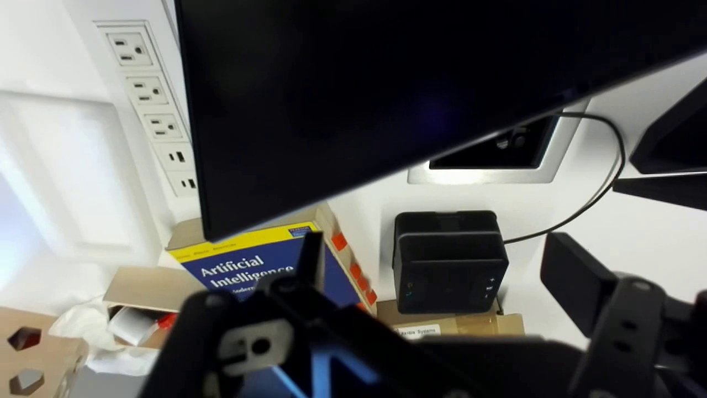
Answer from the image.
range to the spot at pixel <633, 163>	423 millimeters
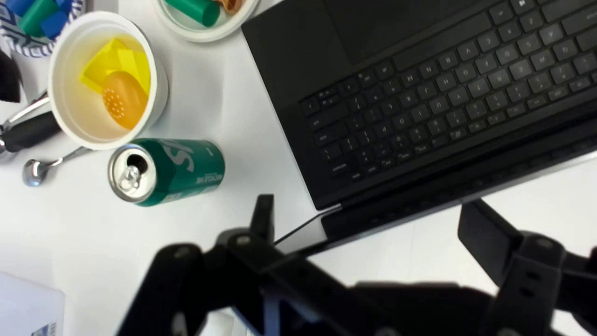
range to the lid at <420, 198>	328 millimeters
